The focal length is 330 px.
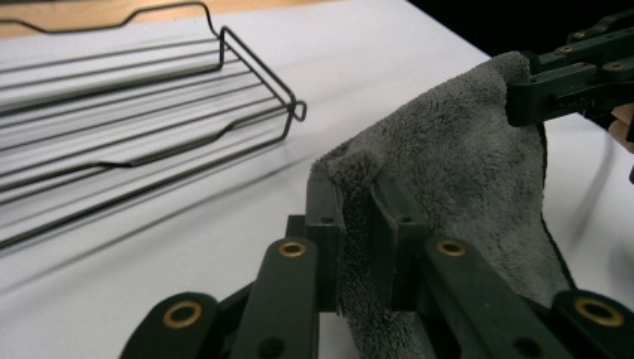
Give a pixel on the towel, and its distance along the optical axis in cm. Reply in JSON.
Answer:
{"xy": [456, 172], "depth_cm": 15.7}

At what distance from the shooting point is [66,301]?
0.537 feet

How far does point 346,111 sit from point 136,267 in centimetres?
22.3

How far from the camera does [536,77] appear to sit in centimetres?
16.3

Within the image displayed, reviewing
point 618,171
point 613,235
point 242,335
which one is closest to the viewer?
point 242,335

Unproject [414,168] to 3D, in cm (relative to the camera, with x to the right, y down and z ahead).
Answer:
(4.1, -0.5, 13.7)

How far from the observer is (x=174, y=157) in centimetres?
23.6

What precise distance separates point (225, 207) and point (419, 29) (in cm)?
43.6

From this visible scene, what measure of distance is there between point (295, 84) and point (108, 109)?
166 millimetres

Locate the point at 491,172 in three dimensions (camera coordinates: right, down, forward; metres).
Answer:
(0.088, -0.003, 0.164)

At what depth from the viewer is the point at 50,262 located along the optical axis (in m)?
0.17

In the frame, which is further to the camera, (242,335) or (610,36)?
(610,36)

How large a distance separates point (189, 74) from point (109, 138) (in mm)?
100

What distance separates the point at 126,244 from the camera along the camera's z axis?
7.43 inches

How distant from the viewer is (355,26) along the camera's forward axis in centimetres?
45.3

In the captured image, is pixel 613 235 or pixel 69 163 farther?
pixel 613 235

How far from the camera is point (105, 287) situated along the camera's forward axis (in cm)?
17.2

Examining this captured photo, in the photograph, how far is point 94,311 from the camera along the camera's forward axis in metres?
0.16
